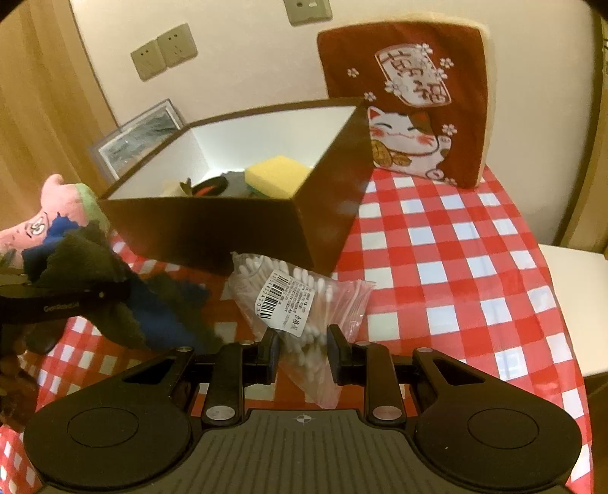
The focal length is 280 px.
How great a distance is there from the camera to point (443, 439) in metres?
0.045

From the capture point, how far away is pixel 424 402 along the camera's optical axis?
0.070 meters

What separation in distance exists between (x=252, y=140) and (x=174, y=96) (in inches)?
12.05

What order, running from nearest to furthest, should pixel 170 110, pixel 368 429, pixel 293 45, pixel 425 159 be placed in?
1. pixel 368 429
2. pixel 425 159
3. pixel 293 45
4. pixel 170 110

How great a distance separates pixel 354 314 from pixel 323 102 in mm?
332

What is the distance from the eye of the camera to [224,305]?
0.309m

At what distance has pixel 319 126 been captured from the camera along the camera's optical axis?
0.398 meters

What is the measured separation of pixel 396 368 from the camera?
8.7cm

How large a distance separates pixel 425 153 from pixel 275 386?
340 millimetres

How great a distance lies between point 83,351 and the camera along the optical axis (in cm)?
30.5

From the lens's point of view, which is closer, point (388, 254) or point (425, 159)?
point (388, 254)

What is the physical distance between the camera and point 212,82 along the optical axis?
0.526 m

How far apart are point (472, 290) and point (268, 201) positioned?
8.23 inches

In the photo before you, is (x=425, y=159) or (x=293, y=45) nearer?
(x=425, y=159)

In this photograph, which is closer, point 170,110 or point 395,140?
point 395,140

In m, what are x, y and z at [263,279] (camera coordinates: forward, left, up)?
(0.158, 0.022, -0.009)

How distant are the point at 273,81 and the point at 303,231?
0.478m

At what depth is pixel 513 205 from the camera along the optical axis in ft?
0.981

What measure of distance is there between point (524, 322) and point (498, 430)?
228mm

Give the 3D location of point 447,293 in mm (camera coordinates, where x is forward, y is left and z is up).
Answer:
(251, -140, -30)

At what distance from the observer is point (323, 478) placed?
0.128ft

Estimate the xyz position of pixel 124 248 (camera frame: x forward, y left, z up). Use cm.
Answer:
(44.3, 32.4, 2.6)

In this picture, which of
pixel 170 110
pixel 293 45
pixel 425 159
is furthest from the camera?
pixel 170 110
